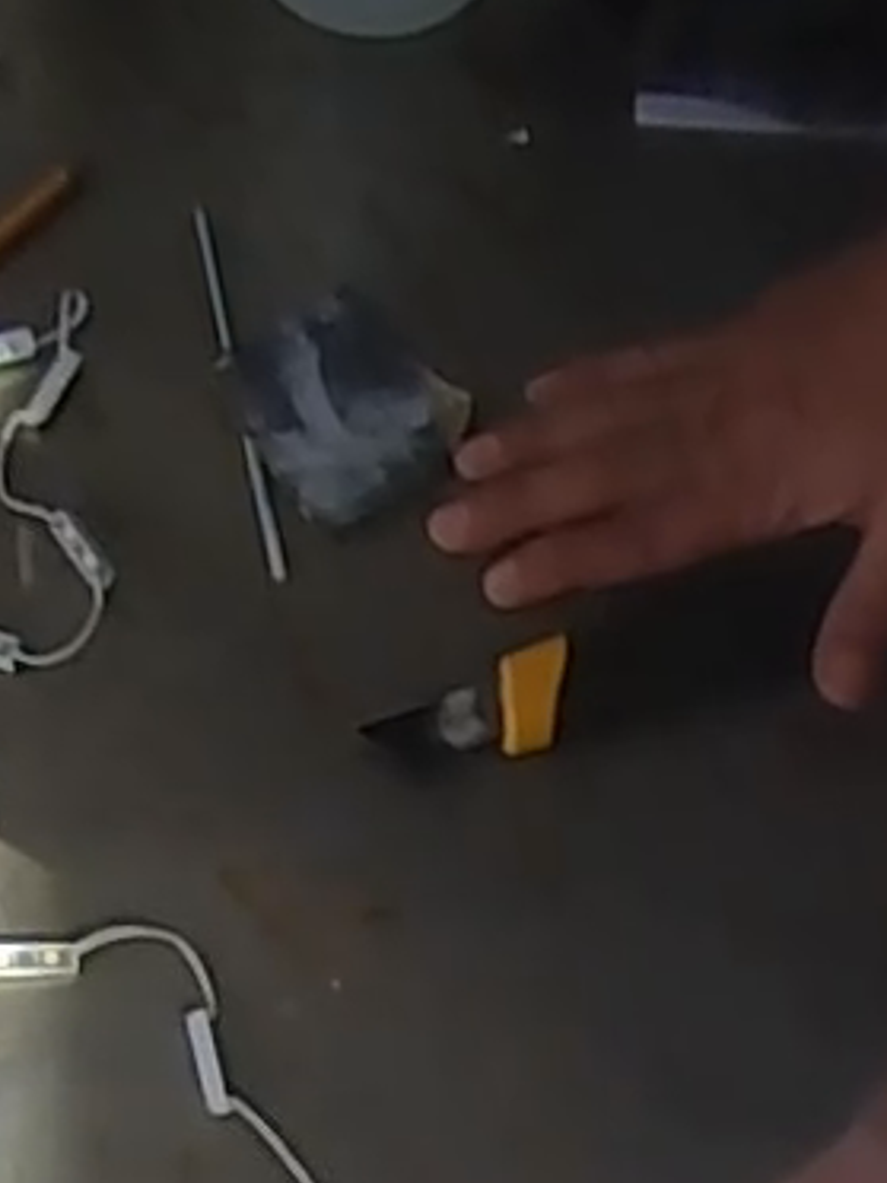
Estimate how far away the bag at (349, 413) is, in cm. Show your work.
Opposite edges: (300, 312), (403, 501)
Real size ≈ 6.5 cm
Size in pixels = √((403 - 300)² + (501 - 312)²) = 215 px
Focal length ≈ 1920 px
Depth = focal length × real size / size in pixels = 1920 × 6.5 / 215 = 58.0 cm
